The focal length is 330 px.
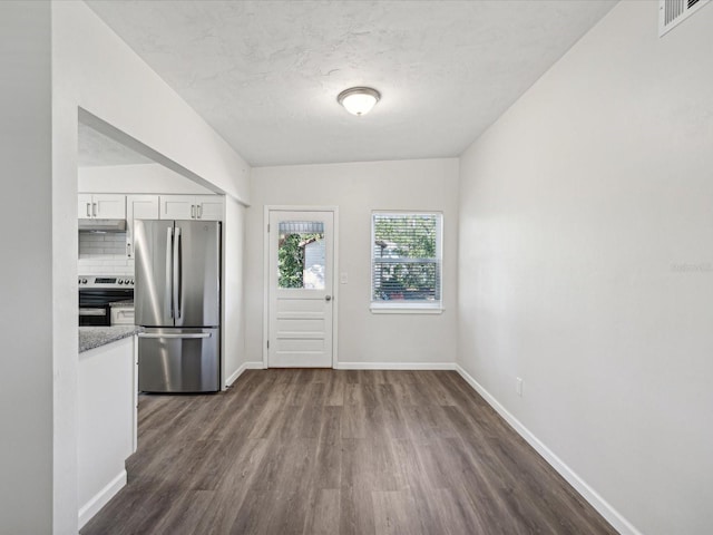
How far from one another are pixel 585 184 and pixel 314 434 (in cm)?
253

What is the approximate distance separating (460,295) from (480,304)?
24.1 inches

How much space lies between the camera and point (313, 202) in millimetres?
4203

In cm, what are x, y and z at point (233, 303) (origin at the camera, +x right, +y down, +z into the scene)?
(-139, 41, 377)

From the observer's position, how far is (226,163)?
3381 millimetres

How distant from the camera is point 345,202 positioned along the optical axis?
13.8 ft

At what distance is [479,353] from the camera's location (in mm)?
3484

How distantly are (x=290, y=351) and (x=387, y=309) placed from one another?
53.1 inches

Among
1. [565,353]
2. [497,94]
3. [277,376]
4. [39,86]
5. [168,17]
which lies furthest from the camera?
[277,376]

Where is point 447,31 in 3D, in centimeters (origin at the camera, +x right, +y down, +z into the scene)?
(51, -132, 186)

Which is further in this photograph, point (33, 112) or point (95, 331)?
point (95, 331)

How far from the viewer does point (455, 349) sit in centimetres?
421

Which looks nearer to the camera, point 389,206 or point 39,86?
point 39,86

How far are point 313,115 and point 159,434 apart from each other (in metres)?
2.87

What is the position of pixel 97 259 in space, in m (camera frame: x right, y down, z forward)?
(-2.99, -0.10, 3.84)

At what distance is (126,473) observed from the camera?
6.69ft

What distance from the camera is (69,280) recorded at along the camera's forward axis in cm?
147

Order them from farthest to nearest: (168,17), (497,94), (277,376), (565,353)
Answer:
(277,376) > (497,94) > (565,353) > (168,17)

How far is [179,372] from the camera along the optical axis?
11.1ft

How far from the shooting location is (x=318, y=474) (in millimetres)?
2096

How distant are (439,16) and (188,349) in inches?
136

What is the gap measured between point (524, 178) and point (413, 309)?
2.09 metres

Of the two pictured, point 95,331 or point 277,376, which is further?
point 277,376
